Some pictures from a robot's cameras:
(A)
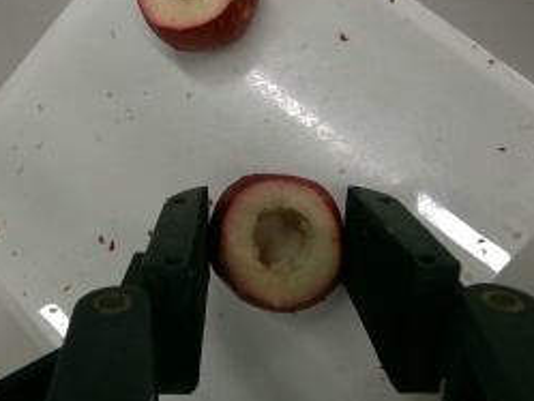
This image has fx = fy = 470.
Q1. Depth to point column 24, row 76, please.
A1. 13.3 cm

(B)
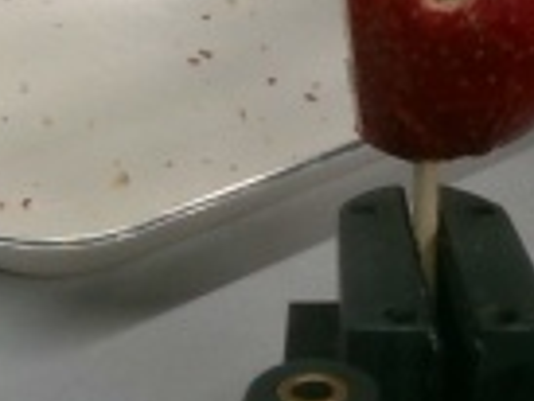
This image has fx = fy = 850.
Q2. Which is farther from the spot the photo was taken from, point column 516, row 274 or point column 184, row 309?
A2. point column 184, row 309

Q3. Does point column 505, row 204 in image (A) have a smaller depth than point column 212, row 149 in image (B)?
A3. yes

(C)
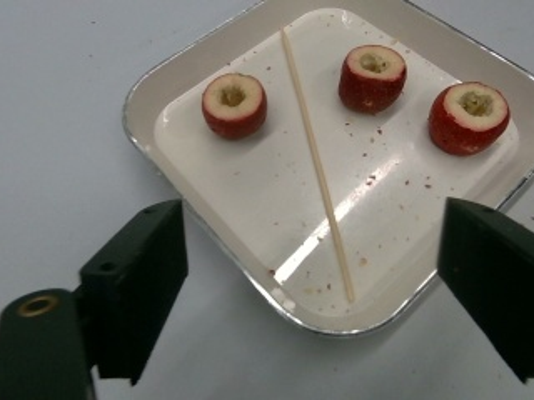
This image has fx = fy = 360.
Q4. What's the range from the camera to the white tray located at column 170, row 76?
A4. 17.7 cm

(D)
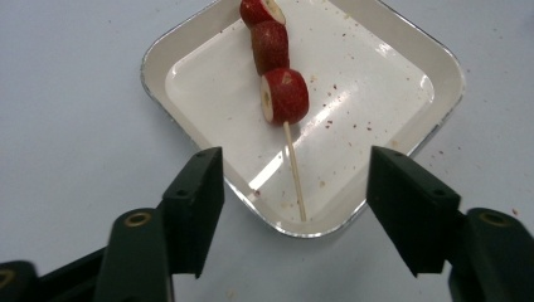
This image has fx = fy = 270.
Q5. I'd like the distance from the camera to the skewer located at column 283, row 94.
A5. 14.3 cm

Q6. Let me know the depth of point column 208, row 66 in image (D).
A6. 17.7 cm

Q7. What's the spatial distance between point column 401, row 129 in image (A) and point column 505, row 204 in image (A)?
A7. 2.8 cm

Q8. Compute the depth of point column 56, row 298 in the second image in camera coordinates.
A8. 14.0 cm

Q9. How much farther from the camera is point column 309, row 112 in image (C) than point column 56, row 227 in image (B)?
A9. 2.9 cm

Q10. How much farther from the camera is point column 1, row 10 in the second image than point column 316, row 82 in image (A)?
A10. 5.8 cm

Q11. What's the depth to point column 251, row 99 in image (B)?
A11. 17.2 cm

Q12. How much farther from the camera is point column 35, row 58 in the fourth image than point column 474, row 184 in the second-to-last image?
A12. 2.8 cm

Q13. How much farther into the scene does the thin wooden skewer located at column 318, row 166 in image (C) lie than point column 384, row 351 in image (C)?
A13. 3.1 cm

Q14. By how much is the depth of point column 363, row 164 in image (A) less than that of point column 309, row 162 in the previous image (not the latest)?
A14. 4.8 cm

